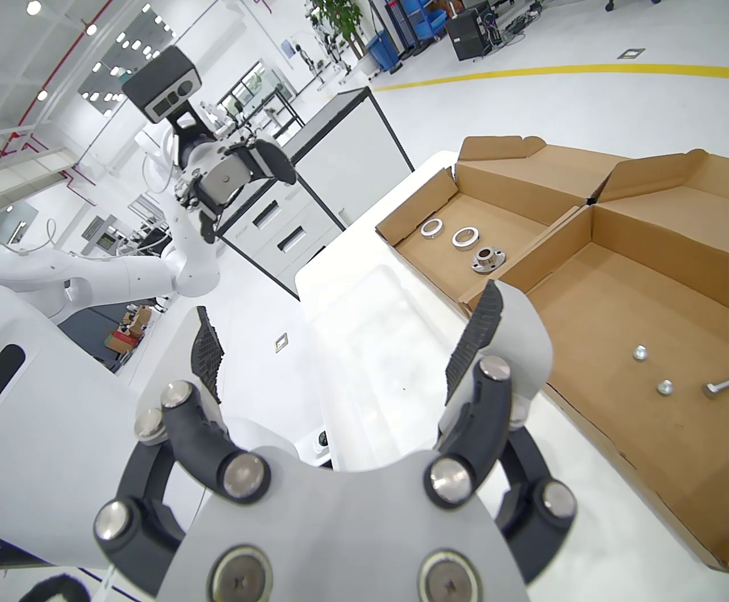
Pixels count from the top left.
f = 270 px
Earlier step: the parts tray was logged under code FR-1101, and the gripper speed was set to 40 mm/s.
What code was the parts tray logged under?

The parts tray was logged under code FR-1101.

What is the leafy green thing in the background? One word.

Plant

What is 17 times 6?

17 times 6 is 102.

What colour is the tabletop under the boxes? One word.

White

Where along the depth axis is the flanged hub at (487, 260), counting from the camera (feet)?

Around 1.5ft.

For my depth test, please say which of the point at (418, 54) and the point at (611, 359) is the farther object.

The point at (418, 54).

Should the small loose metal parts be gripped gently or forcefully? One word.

Gently

